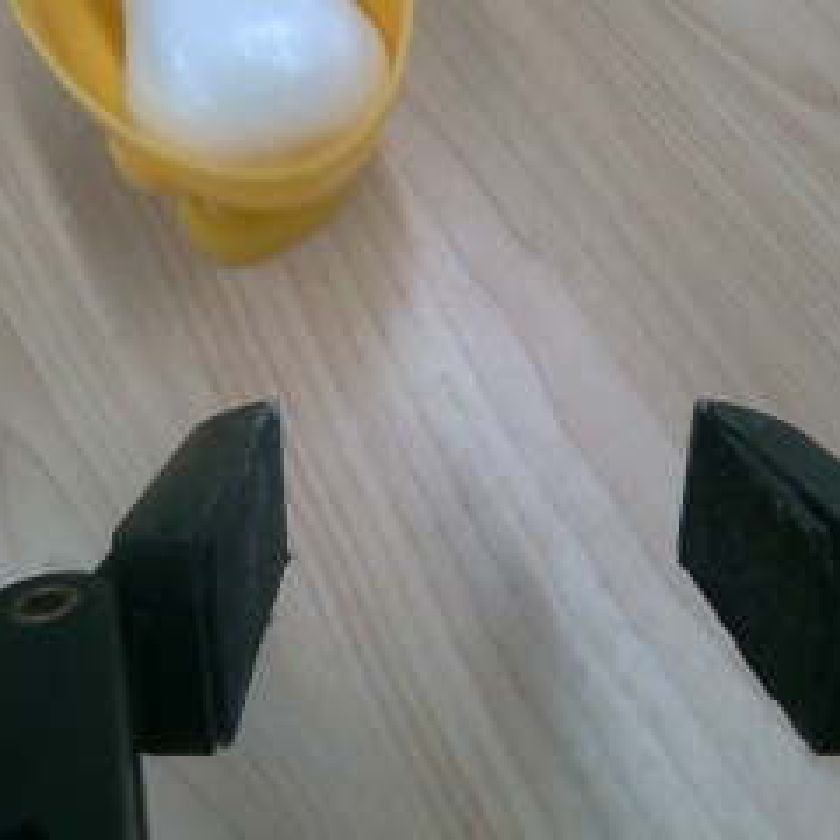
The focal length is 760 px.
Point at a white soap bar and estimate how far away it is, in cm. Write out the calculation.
Location: (253, 71)
Edges: (127, 80), (383, 80)
Size in pixels = 383 - 127 = 256 px
Actual size ≈ 4.7 cm
Distance = focal length * actual size / size in pixels = 760 * 4.7 / 256 = 14.0 cm
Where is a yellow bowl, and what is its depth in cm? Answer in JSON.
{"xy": [253, 204], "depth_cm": 14.2}
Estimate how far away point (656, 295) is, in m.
0.18
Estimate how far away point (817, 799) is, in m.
0.15
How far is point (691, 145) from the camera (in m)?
0.19
